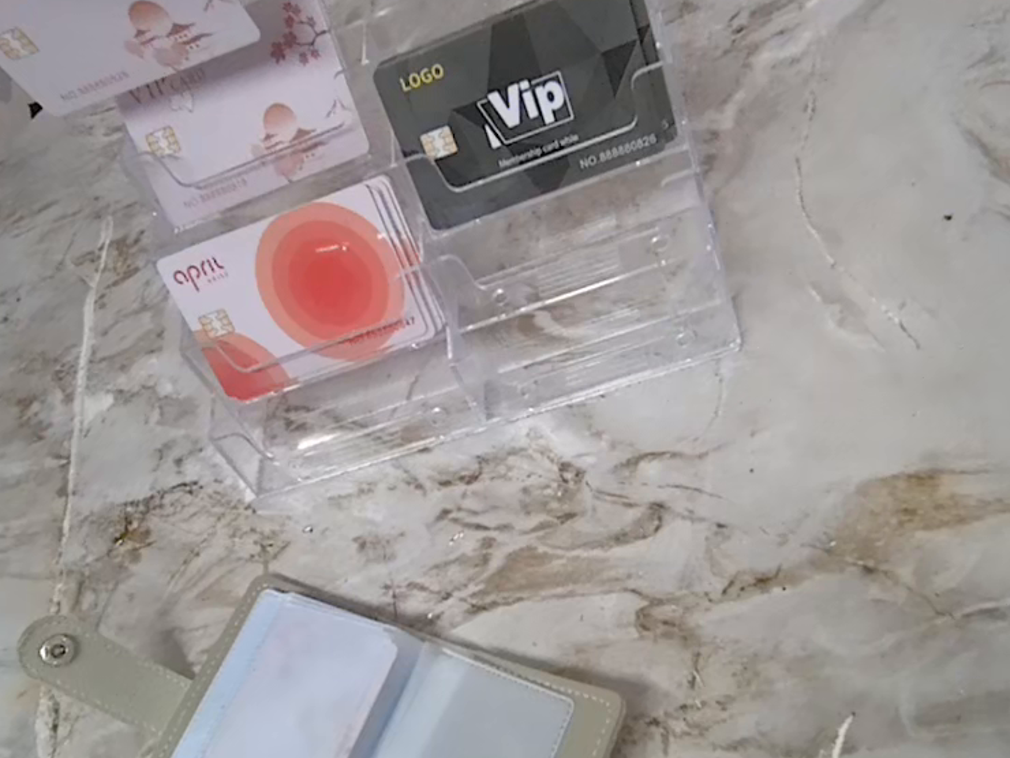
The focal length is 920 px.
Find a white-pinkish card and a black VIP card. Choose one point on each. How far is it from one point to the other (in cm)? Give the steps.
White-pinkish card: pixel (98, 40), depth ≈ 29.2 cm
Black VIP card: pixel (527, 103), depth ≈ 30.9 cm
Offset in the image plane ≈ 13.6 cm
Depth offset = 30.9 - 29.2 = 1.7 cm
Distance = sqrt(offset in the image plane^2 + depth offset^2) = sqrt(13.6^2 + 1.7^2) = 13.7 cm
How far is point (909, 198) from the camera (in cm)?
32.9
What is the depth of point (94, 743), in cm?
33.1
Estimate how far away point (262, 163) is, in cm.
33.0
